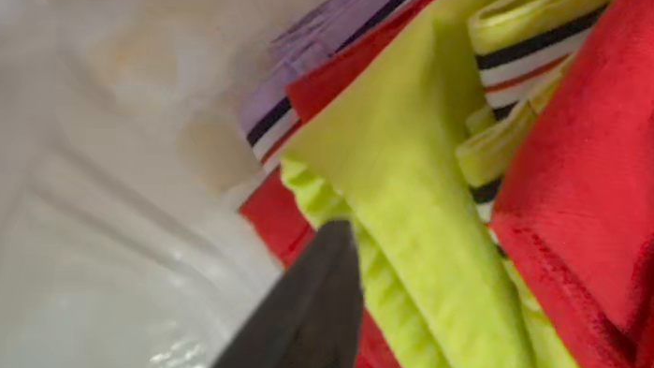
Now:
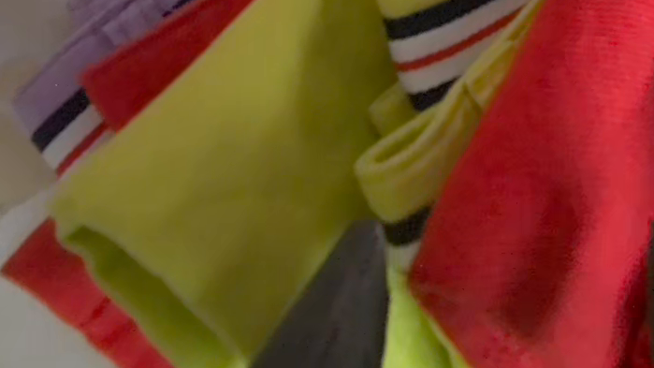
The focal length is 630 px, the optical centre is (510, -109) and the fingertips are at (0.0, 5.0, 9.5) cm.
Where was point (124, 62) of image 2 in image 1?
[308, 83]
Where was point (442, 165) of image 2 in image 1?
[508, 152]
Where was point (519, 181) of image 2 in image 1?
[560, 168]
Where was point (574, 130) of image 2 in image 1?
[599, 134]
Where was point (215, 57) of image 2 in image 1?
[362, 82]
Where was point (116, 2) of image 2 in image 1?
[299, 47]
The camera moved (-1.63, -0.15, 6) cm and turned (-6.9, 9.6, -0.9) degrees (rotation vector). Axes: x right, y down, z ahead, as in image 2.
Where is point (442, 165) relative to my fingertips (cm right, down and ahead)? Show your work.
Same point in image 1: (508, 152)
Lens distortion: small
With the camera's turn undone = (508, 152) rotated by (6.9, -9.6, 0.9) degrees = (400, 69)
Parallax in y = 69 - 165 = -96 px
Pixels from centre = 69 - (-109) = 178 px
Depth = (focal length · move down - pixels from centre · move ahead) / parallax = (630 · (-0.15) - 178 · 6) / (-96) = (-94.5 - 1068) / (-96) = -1162.5 / (-96) = 12.1 cm
Right of the camera ≈ -1.3 cm
Down from the camera ≈ 4.9 cm
From the fingertips = (right, down, depth) - fingertips = (-1.3, 4.9, 12.1) - (0.0, 5.0, 9.5) = (-1.3, -0.1, 2.6) cm
Would the fingertips close on that exact spot? no
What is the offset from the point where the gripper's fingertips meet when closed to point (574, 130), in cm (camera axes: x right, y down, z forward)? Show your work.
Same point in image 1: (599, 134)
Lens distortion: small
With the camera's turn undone = (599, 134) rotated by (6.9, -9.6, 0.9) degrees = (488, 49)
Parallax in x = 488 - 574 = -86 px
Pixels from centre = 488 - 510 = -22 px
Depth = (focal length · move right - pixels from centre · move ahead) / parallax = (630 · (-1.63) - (-22) · 6) / (-86) = (-1026.9 - (-132)) / (-86) = -894.9 / (-86) = 10.4 cm
Right of the camera ≈ 1.1 cm
Down from the camera ≈ 3.7 cm
From the fingertips = (right, down, depth) - fingertips = (1.1, 3.7, 10.4) - (0.0, 5.0, 9.5) = (1.1, -1.3, 0.9) cm
Would the fingertips close on that exact spot? maybe
